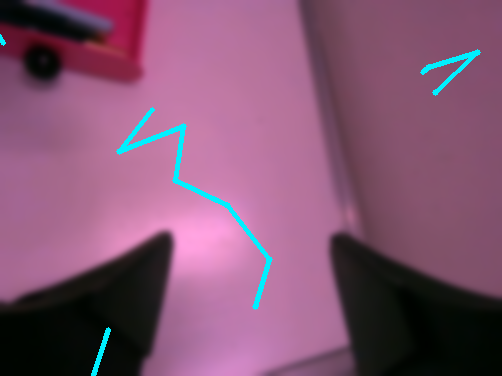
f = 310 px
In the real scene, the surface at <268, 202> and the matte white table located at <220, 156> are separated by 8.0 centimeters, point to point.
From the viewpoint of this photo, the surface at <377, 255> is 10.7 centimeters away.
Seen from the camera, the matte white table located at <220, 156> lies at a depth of 36.3 centimeters.
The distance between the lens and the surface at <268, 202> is 37.4 centimeters.
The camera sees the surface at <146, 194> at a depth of 32.1 centimeters.
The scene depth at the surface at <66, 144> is 30.2 centimeters.
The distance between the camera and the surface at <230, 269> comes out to 33.9 centimeters.
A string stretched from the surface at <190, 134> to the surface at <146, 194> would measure 8.6 centimeters.
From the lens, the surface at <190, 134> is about 35.5 centimeters away.
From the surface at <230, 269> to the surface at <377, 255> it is 25.0 centimeters.
